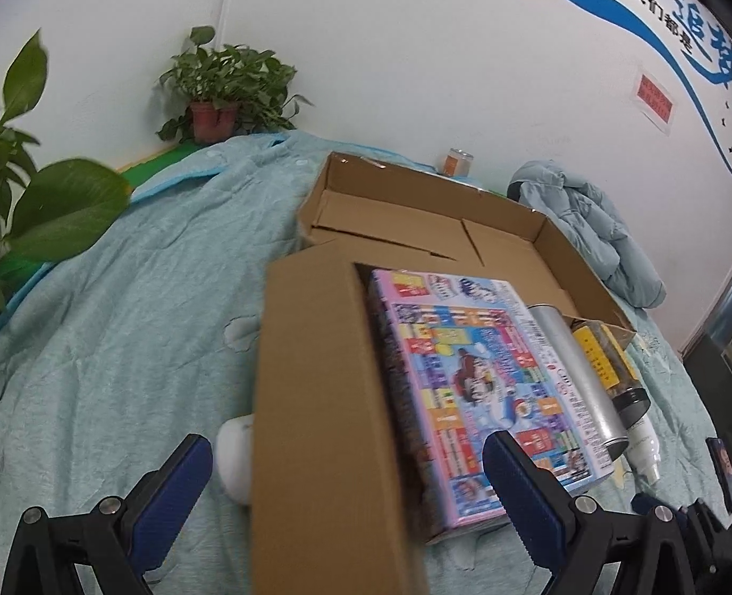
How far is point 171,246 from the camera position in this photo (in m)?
0.355

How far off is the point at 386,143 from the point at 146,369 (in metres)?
1.069

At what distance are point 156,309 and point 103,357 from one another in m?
0.072

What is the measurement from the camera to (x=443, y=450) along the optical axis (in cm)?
14.8

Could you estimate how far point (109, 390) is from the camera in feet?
0.622

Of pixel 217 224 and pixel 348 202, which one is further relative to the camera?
pixel 348 202

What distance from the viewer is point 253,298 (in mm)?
314

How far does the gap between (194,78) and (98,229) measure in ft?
2.567

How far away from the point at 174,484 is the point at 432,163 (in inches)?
47.72

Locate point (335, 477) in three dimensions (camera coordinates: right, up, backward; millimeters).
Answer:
(-12, -75, -122)

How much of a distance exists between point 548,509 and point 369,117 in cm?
116.2

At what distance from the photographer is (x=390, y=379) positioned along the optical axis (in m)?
0.200

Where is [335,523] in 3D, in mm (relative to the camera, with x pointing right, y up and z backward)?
(-11, -88, -107)

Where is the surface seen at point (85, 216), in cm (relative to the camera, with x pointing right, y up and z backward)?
(-21.0, 7.1, -17.6)

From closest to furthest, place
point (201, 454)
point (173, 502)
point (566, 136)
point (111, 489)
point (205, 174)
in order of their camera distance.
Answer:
point (173, 502) < point (201, 454) < point (111, 489) < point (205, 174) < point (566, 136)

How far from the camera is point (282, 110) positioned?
0.912 m

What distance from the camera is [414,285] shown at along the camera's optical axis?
0.256m

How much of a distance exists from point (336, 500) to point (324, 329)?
10.0 cm

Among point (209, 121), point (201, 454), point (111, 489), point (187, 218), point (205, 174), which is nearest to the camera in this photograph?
point (201, 454)

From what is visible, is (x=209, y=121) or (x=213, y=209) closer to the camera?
(x=213, y=209)

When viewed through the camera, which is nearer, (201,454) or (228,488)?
(201,454)

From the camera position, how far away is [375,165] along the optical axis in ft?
1.932

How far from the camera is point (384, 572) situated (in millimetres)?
88
